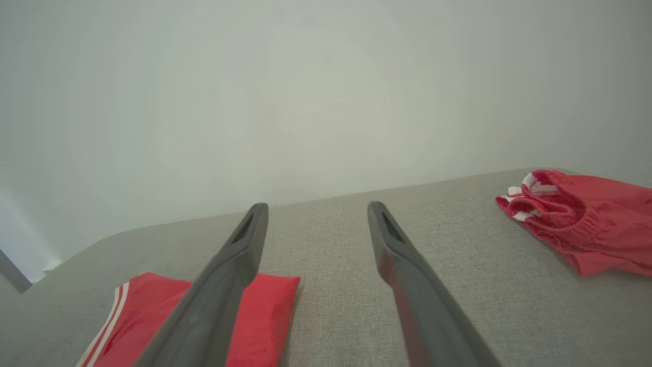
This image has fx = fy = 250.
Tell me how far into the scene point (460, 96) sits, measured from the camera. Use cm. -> Approx. 54.1cm.
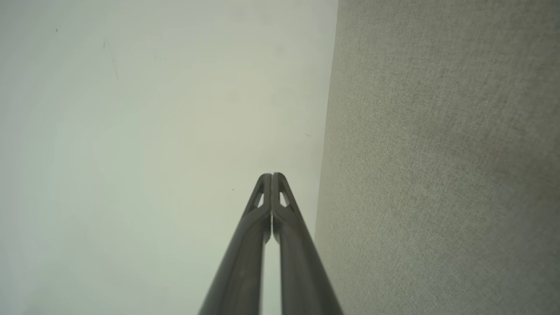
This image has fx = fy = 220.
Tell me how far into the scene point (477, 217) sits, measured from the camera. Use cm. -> Approx. 13.3cm.
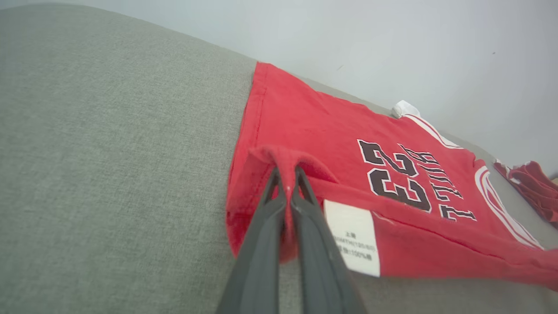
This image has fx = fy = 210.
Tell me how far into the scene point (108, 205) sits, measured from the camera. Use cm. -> Approx. 13.0cm.
